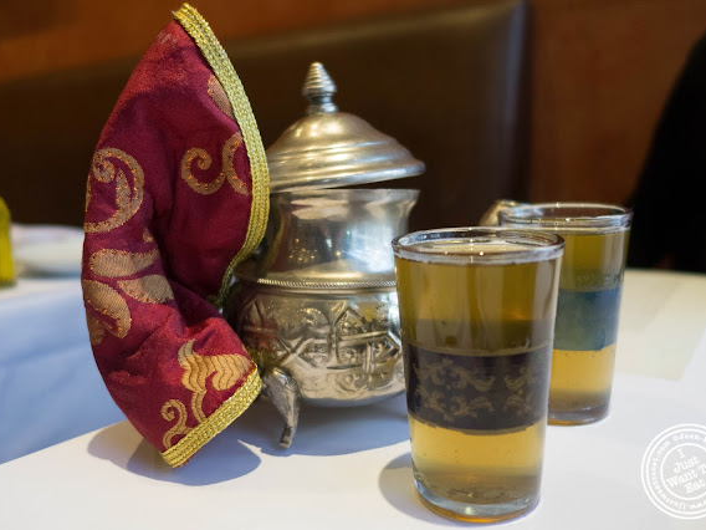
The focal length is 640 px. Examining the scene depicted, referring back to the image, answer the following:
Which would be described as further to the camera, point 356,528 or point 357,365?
point 357,365

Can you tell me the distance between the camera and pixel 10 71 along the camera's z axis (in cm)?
207

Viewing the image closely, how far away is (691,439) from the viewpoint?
0.39 m

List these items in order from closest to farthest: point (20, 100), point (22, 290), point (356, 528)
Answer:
1. point (356, 528)
2. point (22, 290)
3. point (20, 100)

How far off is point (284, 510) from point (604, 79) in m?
1.02

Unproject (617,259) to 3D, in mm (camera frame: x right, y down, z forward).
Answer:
(163, -3, 400)

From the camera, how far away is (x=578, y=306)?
1.31ft

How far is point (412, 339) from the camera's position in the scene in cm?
32

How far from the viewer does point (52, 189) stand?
1774mm

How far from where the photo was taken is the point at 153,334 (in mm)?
385

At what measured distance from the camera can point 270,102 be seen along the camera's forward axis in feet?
4.33

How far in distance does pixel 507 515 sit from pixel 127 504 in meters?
0.20

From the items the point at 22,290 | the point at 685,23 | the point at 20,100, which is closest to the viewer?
the point at 22,290

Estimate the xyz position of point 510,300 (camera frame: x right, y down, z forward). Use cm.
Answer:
(7, 2, 30)

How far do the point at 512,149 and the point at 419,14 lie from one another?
0.30 meters

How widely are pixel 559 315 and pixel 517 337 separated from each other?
0.11 metres

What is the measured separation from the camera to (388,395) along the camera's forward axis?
413 millimetres

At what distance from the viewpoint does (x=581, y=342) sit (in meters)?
0.40

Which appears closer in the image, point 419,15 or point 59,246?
point 59,246

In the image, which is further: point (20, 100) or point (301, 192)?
point (20, 100)

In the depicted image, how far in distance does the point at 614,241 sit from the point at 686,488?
142 mm

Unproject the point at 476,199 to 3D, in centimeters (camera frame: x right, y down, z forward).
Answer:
(22, -11, 113)

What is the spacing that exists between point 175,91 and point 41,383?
48 centimetres
